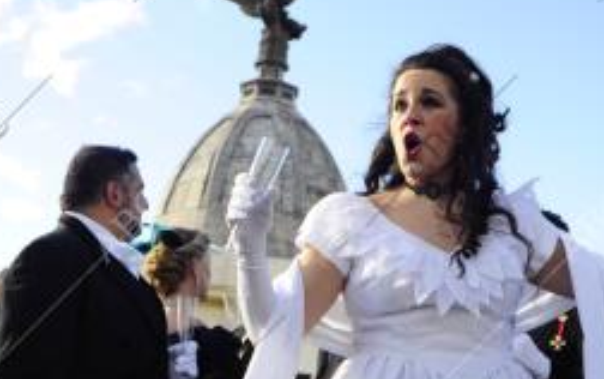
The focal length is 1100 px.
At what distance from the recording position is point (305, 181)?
828 inches

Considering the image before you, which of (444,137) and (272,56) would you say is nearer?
(444,137)

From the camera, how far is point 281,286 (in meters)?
3.03

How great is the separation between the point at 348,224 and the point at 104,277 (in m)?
0.90

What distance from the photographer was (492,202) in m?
3.27

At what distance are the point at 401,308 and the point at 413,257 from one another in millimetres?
142

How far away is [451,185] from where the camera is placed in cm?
328

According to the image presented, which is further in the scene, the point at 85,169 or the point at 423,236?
the point at 85,169

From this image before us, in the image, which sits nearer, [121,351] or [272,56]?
[121,351]

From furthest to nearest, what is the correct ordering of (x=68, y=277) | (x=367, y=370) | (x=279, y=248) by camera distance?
1. (x=279, y=248)
2. (x=68, y=277)
3. (x=367, y=370)

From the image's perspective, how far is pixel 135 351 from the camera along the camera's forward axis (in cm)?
356

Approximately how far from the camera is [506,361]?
2.99 meters

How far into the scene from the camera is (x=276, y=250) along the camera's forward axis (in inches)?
752

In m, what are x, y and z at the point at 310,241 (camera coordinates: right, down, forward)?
(0.03, 0.15, 3.18)

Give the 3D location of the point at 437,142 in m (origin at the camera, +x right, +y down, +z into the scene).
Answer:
(0.40, -0.14, 3.28)

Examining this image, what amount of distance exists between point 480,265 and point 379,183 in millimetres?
600

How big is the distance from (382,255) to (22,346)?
44.1 inches

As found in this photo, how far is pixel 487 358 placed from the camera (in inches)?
116

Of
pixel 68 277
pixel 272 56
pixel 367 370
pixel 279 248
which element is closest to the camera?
pixel 367 370

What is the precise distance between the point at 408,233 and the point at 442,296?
0.24 metres

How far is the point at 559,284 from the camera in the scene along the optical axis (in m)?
3.26

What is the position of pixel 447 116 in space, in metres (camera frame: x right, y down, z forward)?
(0.43, -0.22, 3.30)

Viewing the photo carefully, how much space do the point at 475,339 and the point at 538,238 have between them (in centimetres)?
43
